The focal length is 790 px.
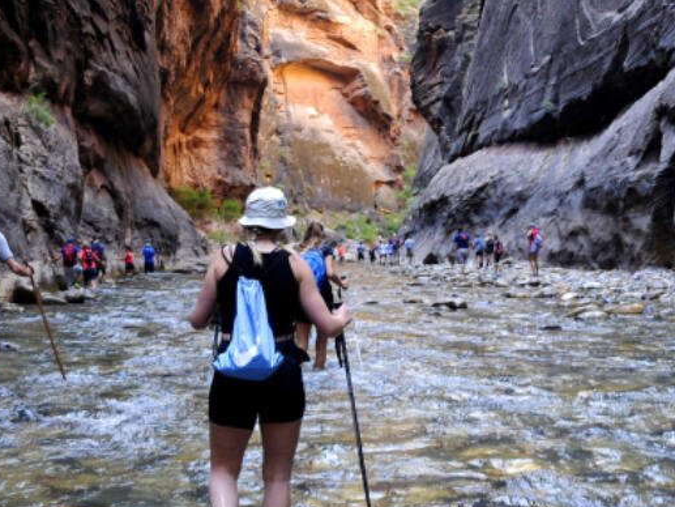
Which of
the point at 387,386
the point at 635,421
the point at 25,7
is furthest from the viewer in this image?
the point at 25,7

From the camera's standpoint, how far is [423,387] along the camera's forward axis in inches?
270

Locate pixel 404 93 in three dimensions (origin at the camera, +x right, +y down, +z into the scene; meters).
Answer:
(6.29, -15.16, 73.06)

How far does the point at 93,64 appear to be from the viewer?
2300cm

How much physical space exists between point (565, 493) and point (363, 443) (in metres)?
1.51

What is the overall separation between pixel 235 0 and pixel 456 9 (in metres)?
11.6

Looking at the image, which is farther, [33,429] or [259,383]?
[33,429]

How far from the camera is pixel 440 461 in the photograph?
15.0 feet

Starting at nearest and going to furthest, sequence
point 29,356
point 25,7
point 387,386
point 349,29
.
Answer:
point 387,386, point 29,356, point 25,7, point 349,29

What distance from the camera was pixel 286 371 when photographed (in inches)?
139

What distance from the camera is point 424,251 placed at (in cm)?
3180

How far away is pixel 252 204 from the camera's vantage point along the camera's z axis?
11.6ft

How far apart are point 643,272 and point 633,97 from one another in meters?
5.61

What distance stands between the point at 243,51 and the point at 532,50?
81.5 ft

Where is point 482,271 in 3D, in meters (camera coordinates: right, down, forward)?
(4.30, 0.48, 23.37)

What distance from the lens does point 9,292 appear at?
15006 mm

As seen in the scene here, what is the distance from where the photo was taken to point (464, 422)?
5489mm

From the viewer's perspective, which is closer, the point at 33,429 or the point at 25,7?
the point at 33,429

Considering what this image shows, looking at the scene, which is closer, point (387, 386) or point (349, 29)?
point (387, 386)

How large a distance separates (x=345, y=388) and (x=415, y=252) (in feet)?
86.3

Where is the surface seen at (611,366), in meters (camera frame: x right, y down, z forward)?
(2.57, 1.04, 7.45)

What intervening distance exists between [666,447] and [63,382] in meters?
5.19

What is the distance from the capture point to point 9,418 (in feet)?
19.3
